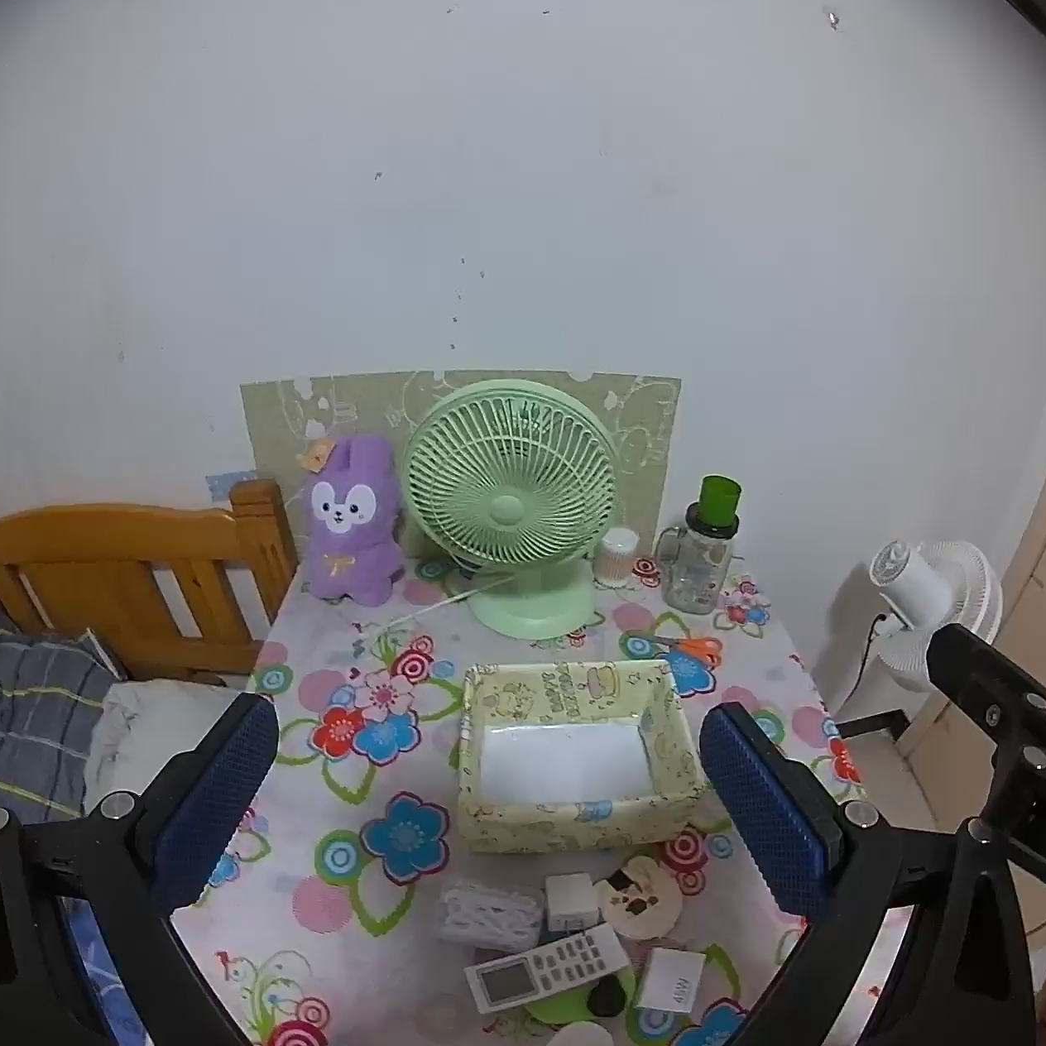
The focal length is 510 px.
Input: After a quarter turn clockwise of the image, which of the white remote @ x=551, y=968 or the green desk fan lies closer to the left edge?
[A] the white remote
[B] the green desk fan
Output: [A]
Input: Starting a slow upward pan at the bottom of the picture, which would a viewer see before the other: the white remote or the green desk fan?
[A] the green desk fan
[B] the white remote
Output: [B]
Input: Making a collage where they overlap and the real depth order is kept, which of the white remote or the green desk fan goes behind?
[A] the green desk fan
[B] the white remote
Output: [A]
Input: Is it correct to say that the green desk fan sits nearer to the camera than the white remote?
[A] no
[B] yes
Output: [A]
